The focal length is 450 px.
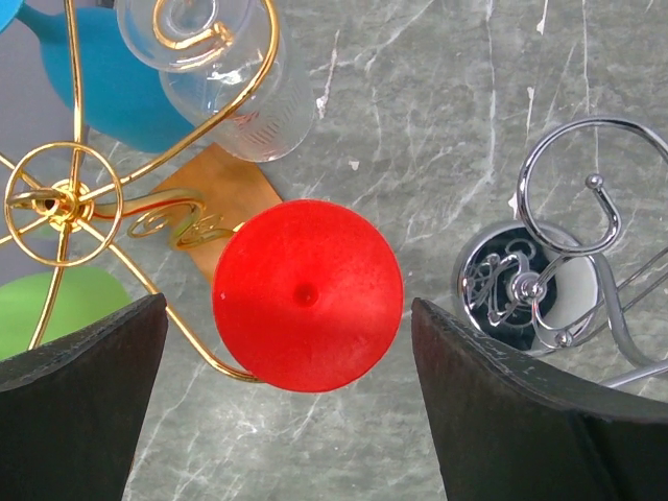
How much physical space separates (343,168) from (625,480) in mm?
471

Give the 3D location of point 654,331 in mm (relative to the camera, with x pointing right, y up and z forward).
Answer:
(334, -85, 487)

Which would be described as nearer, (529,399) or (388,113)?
(529,399)

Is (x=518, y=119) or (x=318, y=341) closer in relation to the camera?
(x=318, y=341)

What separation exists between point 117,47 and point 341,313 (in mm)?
201

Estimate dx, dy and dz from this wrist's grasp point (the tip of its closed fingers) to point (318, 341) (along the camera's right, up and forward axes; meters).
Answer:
(0.009, -0.017, 0.027)

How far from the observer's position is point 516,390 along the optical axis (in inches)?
3.05

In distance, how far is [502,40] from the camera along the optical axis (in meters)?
0.509

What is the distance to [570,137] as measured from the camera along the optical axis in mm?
501

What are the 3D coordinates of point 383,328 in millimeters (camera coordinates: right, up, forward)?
(19, -30, 176)

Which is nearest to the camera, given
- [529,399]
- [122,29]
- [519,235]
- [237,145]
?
[529,399]

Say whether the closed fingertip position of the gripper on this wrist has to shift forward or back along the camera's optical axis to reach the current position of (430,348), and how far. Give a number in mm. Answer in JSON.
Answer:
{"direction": "back", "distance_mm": 23}

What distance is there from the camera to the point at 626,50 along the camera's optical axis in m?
0.501

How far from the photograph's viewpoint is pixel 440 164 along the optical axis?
1.660 feet

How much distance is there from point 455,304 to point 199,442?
0.328 meters

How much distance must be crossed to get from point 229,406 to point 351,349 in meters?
0.381

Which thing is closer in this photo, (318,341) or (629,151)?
(318,341)

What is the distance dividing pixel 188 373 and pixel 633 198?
523 millimetres

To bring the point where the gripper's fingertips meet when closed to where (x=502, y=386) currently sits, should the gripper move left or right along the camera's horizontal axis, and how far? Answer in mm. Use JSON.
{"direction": "right", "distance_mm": 46}

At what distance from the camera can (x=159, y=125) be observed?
29.5cm

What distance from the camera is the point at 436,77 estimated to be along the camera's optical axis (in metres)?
0.510

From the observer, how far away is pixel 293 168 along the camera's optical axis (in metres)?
0.514

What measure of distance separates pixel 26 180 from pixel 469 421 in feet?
0.684

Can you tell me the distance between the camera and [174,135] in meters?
0.311

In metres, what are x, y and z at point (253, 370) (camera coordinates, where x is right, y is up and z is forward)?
(-0.031, -0.046, 0.172)

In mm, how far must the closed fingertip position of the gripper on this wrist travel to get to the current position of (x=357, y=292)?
38

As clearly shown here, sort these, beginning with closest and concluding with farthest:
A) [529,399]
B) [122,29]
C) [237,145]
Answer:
1. [529,399]
2. [122,29]
3. [237,145]
